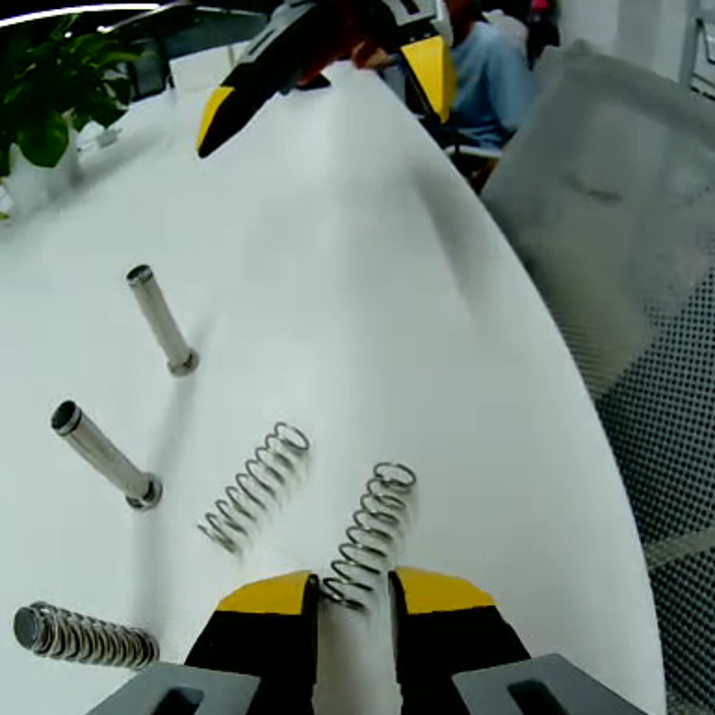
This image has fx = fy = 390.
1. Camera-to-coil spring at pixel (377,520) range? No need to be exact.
around 0.14 m
